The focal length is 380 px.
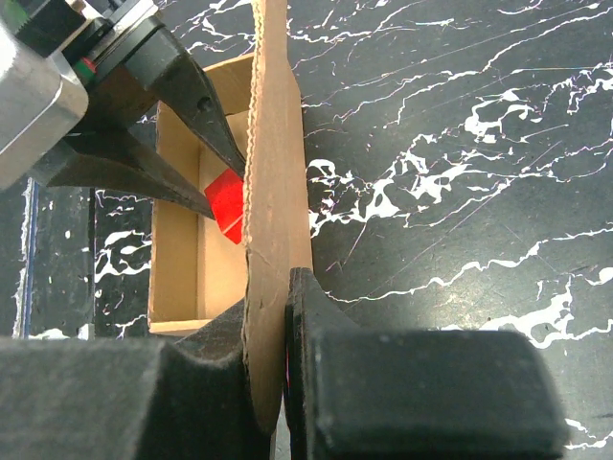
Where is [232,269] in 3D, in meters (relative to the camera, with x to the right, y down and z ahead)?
(-0.054, 0.026, 0.273)

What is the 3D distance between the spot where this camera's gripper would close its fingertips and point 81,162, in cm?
10.3

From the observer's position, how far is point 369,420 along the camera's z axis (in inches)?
1.28

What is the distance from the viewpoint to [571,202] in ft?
0.728

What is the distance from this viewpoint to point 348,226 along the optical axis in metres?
0.258

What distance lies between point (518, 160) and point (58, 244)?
1.231 ft

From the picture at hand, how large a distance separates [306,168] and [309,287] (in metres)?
0.175

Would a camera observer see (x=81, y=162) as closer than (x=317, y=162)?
Yes

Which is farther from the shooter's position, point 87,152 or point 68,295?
point 68,295

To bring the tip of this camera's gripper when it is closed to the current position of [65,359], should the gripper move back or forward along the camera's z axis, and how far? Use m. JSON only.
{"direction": "back", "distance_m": 0.117}

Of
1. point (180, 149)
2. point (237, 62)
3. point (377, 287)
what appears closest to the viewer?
point (377, 287)

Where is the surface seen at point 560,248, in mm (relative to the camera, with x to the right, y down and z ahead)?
(147, 9, 217)

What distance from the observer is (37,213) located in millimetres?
355

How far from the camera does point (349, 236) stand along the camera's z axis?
0.841 feet

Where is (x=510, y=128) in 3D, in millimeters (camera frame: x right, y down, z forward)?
(133, -68, 244)

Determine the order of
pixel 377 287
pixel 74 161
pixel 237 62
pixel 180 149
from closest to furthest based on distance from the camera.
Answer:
pixel 74 161
pixel 377 287
pixel 237 62
pixel 180 149

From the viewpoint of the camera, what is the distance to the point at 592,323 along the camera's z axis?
0.203 meters

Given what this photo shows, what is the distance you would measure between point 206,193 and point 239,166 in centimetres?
4.2

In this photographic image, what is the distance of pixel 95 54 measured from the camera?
0.513ft

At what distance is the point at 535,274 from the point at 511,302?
21 mm

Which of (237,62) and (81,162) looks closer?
(81,162)

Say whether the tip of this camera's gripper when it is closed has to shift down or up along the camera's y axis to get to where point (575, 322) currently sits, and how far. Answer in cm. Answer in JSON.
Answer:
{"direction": "down", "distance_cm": 3.2}

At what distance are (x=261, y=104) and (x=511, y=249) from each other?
0.602 feet

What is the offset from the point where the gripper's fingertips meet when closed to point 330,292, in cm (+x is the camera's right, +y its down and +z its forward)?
(2.4, 2.2, 10.0)

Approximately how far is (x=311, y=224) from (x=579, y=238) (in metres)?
0.163

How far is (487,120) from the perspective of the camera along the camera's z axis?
0.820 feet

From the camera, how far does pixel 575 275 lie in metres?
0.211
